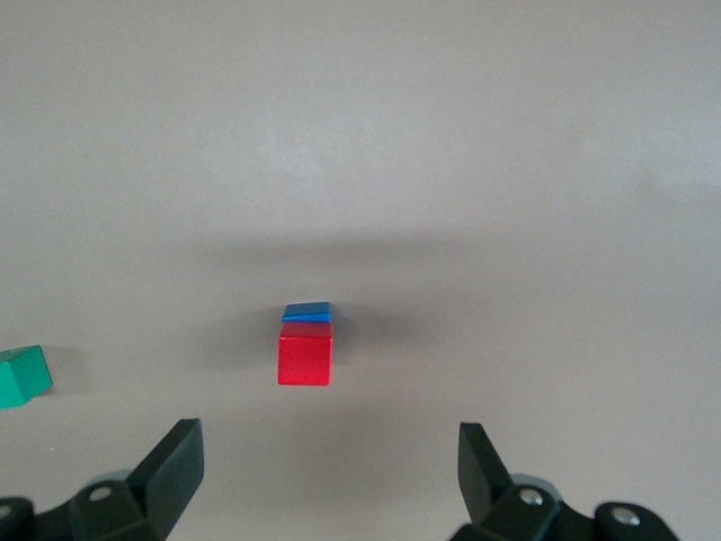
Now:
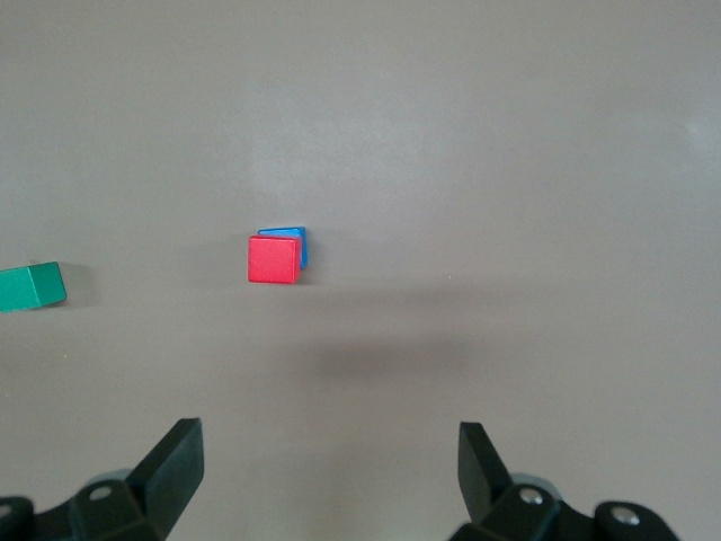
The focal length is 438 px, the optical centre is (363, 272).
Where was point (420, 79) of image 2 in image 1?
[461, 142]
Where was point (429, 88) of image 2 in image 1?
[471, 152]
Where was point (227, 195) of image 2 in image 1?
[241, 269]
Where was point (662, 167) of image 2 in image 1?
[709, 236]
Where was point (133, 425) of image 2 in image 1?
hidden
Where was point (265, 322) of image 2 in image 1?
[284, 406]
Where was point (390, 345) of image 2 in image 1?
[421, 425]
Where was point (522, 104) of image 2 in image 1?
[568, 170]
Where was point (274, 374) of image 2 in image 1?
[294, 460]
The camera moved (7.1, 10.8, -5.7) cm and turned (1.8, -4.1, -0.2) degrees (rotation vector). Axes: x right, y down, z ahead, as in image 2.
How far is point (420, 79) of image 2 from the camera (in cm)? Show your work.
Same point in image 1: (461, 142)
Lens distortion: small
Corrected for the turn = (461, 142) rotated by (-1.8, 4.1, 0.2) degrees = (494, 155)
Parallax in y = 155 − 79 = 76 px
Pixels from centre = 155 − 272 = -117 px
Depth = (focal length × move down − pixels from centre × move ahead) ÷ parallax = (438 × 10.8 − (-117) × (-5.7)) ÷ 76 = (4730.4 − 666.9) ÷ 76 = 4063.5 ÷ 76 = 53.5 cm
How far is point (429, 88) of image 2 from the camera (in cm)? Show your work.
Same point in image 1: (471, 152)
Lens distortion: small
Corrected for the turn = (471, 152) rotated by (-1.8, 4.1, 0.2) degrees = (504, 165)
Parallax in y = 165 − 88 = 77 px
Pixels from centre = 165 − 272 = -107 px
Depth = (focal length × move down − pixels from centre × move ahead) ÷ parallax = (438 × 10.8 − (-107) × (-5.7)) ÷ 77 = (4730.4 − 609.9) ÷ 77 = 4120.5 ÷ 77 = 53.5 cm
